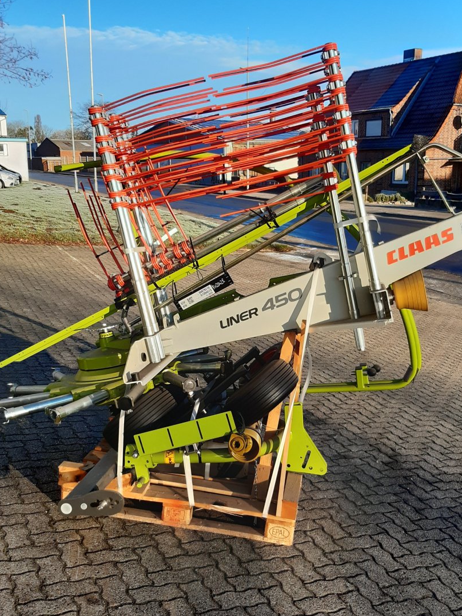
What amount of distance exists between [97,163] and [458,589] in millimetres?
3252

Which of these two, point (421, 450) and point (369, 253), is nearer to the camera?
point (369, 253)

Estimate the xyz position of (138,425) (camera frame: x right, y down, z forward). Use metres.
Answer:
(-0.57, 0.72, 4.27)

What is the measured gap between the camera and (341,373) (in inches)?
309

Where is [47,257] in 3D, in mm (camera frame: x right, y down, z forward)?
(-4012, -1090, 15526)

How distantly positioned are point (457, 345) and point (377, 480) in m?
5.00

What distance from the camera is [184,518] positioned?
418 cm

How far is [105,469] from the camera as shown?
4.29m

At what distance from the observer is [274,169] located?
15.5ft

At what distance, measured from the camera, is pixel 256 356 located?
15.8 ft

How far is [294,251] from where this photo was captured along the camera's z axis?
18303mm

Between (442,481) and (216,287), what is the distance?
233cm

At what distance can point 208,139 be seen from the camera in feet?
12.9

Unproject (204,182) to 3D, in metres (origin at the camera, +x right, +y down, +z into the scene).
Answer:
(-1.20, -5.72, 32.47)

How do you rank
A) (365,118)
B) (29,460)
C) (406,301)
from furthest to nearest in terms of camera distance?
(365,118)
(29,460)
(406,301)

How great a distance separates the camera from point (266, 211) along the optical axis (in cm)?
453

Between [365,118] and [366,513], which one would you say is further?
[365,118]

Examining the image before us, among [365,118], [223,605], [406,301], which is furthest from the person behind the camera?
[365,118]

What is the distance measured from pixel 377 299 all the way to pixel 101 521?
7.21ft

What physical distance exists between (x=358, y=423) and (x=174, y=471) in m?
2.31

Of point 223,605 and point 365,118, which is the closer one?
point 223,605

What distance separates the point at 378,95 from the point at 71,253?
33752mm

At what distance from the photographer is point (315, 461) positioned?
433cm
